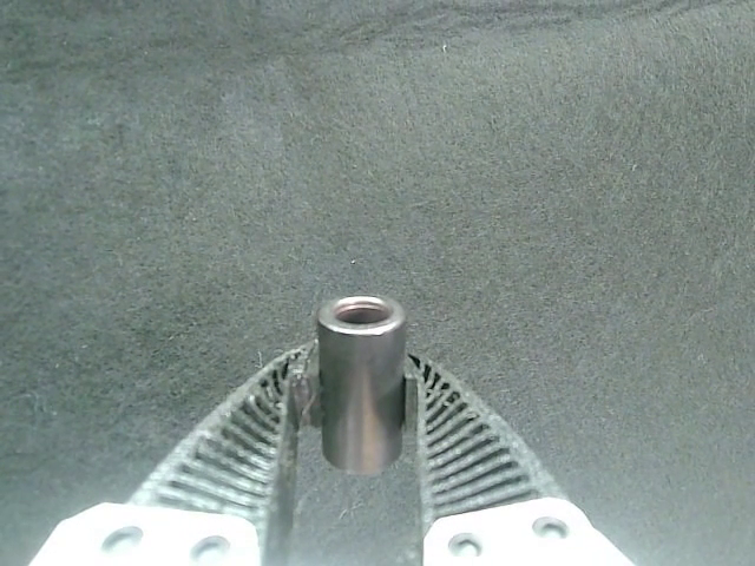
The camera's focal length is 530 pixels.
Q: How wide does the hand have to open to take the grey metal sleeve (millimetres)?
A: 19 millimeters
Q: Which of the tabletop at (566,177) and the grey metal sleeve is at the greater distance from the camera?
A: The tabletop
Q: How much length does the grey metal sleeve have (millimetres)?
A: 41 millimeters
